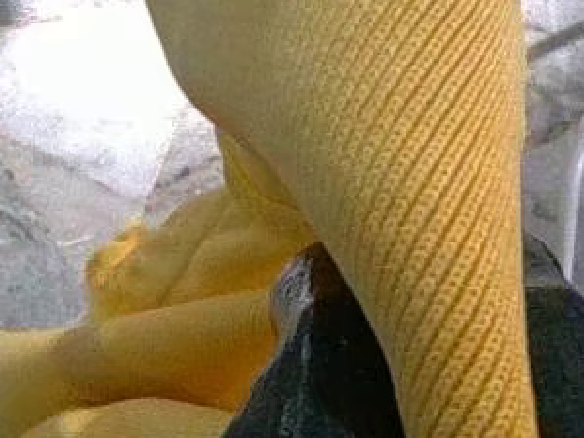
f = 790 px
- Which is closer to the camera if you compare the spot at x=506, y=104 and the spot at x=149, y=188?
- the spot at x=506, y=104
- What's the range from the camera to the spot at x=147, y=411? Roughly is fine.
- 5 in
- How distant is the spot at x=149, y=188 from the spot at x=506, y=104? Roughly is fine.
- 31 in
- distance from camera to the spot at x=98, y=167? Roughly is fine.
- 32 in
